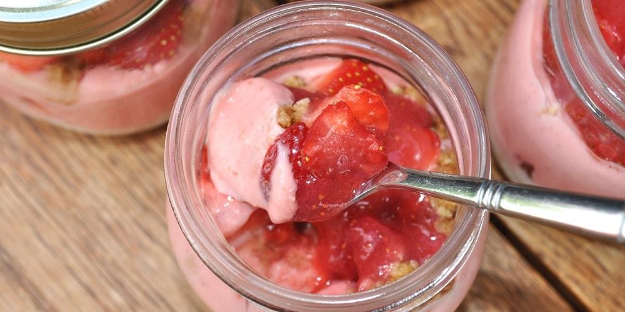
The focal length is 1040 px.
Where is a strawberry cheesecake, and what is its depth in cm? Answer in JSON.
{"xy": [322, 173], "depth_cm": 26.3}
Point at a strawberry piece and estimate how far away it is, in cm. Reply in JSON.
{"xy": [335, 163], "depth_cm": 26.2}
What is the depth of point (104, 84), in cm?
30.6
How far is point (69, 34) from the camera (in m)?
0.28
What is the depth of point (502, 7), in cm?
34.8
